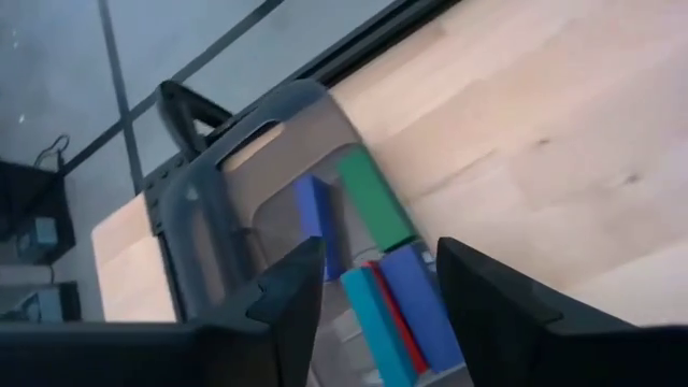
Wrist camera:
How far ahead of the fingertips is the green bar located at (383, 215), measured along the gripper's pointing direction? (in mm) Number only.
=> 113
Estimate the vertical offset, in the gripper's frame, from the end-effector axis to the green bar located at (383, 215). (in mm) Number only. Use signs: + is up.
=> -34
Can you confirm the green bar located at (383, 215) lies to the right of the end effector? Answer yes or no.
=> Yes
